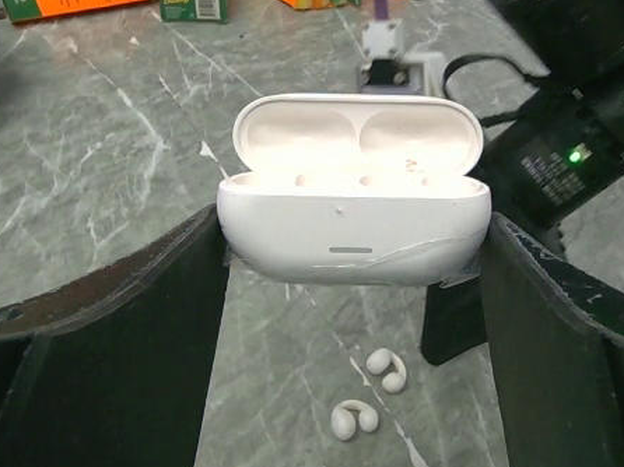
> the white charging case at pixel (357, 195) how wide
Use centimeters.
6.5 centimeters
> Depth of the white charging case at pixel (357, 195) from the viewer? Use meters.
0.125 meters
